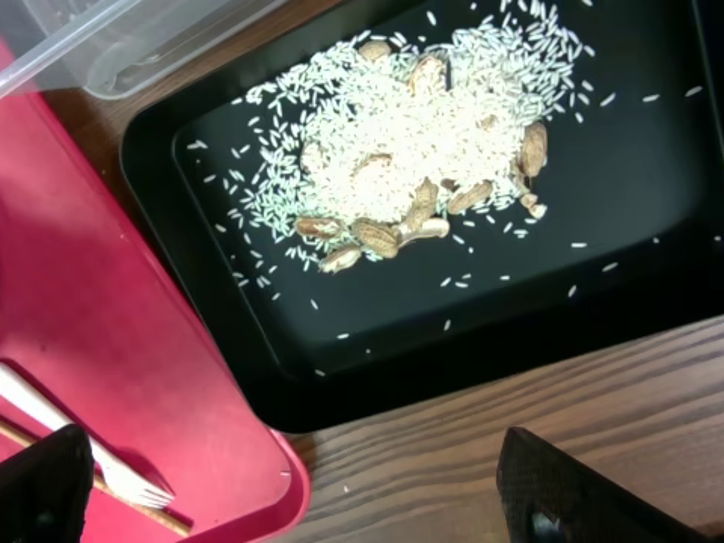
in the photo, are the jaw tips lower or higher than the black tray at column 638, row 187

lower

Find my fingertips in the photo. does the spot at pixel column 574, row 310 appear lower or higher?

higher

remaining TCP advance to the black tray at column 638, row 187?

16.0 centimeters

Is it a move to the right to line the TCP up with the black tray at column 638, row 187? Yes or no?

yes

